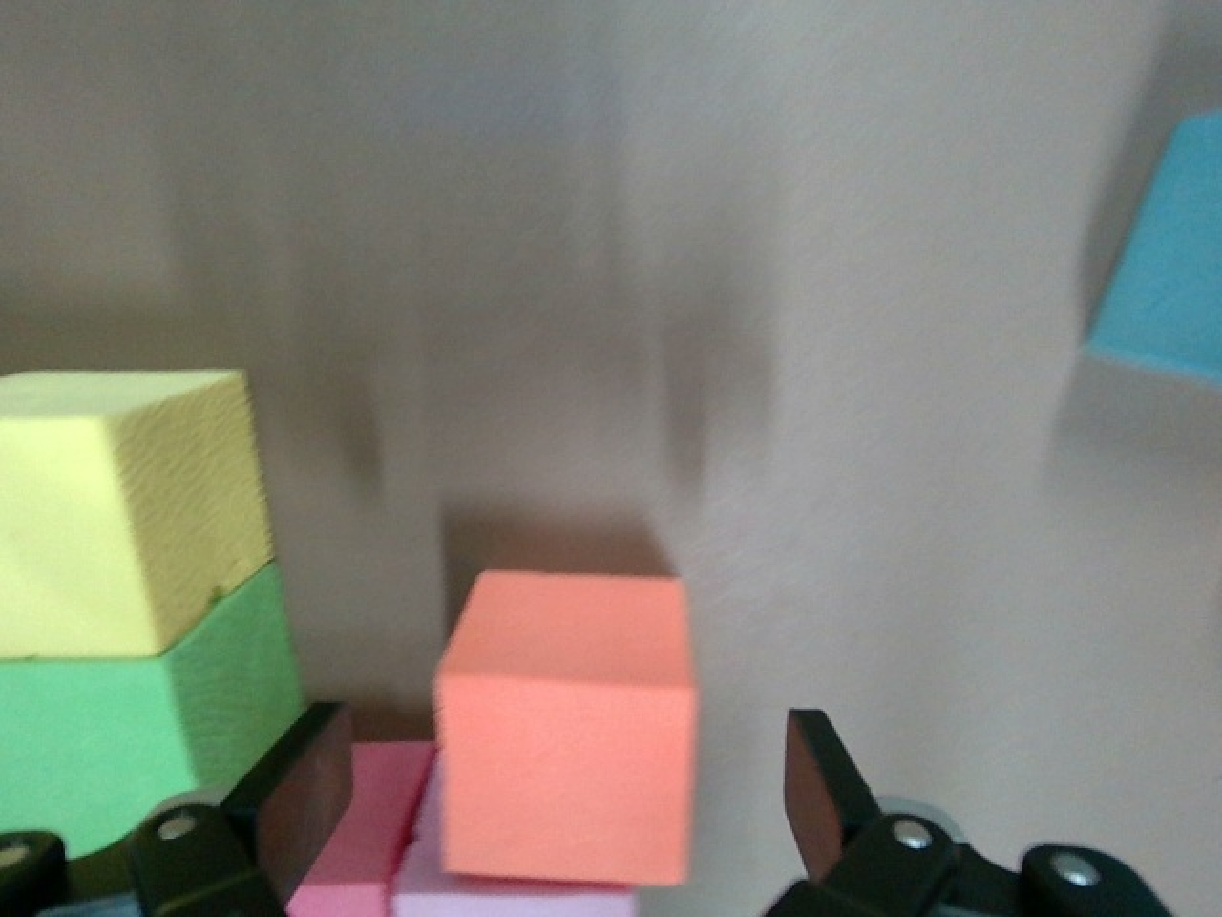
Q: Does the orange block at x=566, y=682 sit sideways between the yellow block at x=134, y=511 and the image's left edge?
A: no
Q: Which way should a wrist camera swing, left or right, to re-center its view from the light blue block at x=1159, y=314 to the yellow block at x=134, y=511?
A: left
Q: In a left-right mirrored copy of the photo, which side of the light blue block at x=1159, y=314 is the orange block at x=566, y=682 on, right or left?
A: right
